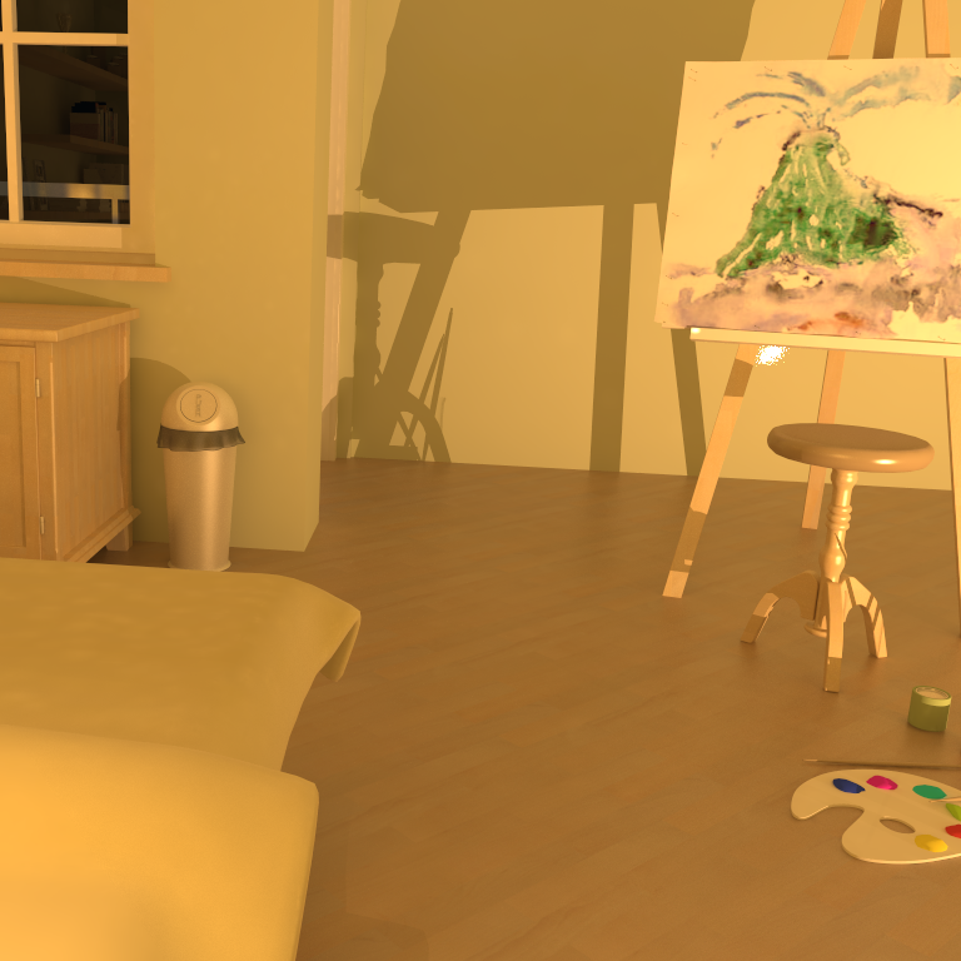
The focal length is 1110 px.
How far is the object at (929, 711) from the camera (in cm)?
232.5
